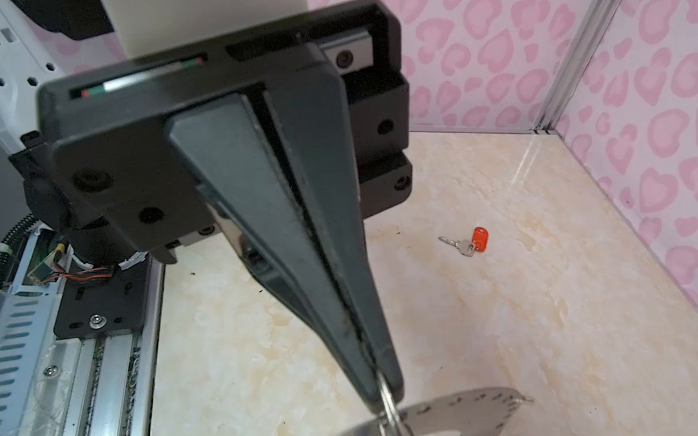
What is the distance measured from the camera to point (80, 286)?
441 millimetres

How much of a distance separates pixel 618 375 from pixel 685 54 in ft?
1.588

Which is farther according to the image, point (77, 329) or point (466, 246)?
point (466, 246)

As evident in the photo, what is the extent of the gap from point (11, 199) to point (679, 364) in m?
0.837

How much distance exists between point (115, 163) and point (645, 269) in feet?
2.262

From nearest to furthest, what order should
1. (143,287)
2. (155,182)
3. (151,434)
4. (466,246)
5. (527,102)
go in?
(155,182)
(151,434)
(143,287)
(466,246)
(527,102)

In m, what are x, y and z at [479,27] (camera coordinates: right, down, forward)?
(0.243, -0.321, 0.712)

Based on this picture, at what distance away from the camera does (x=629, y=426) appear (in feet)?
1.235

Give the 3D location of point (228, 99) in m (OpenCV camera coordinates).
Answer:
(-0.028, -0.027, 0.106)

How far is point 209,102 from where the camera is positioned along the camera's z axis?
107 millimetres

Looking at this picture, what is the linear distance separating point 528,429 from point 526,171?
0.449m

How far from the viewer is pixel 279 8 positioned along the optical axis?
0.420 ft

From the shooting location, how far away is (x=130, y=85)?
0.114 metres

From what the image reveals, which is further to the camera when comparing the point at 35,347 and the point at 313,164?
the point at 35,347

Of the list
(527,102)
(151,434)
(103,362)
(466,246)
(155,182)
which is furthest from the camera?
(527,102)

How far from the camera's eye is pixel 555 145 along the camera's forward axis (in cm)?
76.3

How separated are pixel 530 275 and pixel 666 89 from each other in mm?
387

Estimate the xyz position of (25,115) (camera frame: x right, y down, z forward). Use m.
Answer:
(-0.238, -0.069, 0.349)

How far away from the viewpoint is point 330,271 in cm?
9.5

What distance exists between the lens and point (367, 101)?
5.34 inches

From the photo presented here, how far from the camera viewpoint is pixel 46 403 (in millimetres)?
367

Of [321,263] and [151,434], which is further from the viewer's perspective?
[151,434]

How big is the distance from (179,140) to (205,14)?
0.040m
